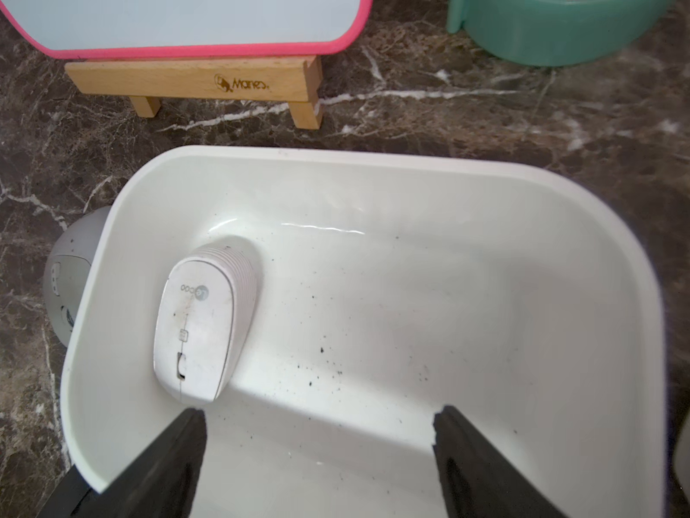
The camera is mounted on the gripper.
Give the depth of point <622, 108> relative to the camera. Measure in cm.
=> 18.7cm
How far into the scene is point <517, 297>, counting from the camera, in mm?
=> 173mm
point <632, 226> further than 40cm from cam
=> no
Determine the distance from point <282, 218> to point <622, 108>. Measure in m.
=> 0.212m
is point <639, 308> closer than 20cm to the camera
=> yes
